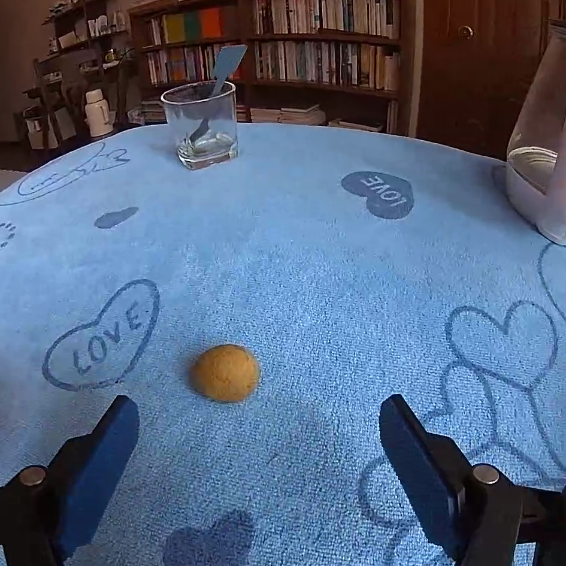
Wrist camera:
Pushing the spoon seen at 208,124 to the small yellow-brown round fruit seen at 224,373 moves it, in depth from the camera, closer
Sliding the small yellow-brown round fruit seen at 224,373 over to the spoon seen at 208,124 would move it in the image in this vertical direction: up.
